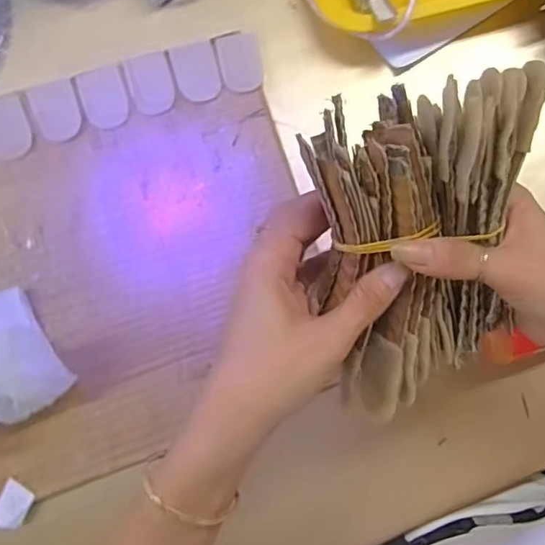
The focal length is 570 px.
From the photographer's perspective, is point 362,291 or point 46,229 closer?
point 362,291

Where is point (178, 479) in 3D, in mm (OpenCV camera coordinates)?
(-39, 94, 286)

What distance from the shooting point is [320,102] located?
0.457m

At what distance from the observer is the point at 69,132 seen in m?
0.458

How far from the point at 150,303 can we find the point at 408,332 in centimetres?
21.7

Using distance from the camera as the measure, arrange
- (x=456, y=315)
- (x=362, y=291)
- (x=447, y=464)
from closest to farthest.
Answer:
(x=362, y=291) → (x=456, y=315) → (x=447, y=464)

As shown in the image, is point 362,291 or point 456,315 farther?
point 456,315

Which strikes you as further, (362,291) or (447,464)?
(447,464)

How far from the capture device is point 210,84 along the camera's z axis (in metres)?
0.450

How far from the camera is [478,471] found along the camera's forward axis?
0.435 m

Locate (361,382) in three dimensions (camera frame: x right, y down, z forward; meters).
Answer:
(0.055, 0.062, 0.333)

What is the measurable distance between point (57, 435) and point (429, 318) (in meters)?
0.287

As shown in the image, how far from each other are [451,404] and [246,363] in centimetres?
21.3

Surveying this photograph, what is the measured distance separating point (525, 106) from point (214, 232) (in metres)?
0.252

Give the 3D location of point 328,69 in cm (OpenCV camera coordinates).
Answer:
(5.0, -16.8, 45.7)

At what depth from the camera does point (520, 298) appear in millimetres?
278

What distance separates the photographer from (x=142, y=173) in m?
0.456

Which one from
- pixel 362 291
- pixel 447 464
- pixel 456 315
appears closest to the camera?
pixel 362 291

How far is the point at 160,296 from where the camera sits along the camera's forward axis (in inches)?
17.75

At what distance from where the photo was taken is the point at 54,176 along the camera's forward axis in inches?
18.11

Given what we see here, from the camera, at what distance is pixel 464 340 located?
12.42 inches

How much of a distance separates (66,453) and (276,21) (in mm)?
361

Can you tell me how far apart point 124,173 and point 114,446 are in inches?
7.82
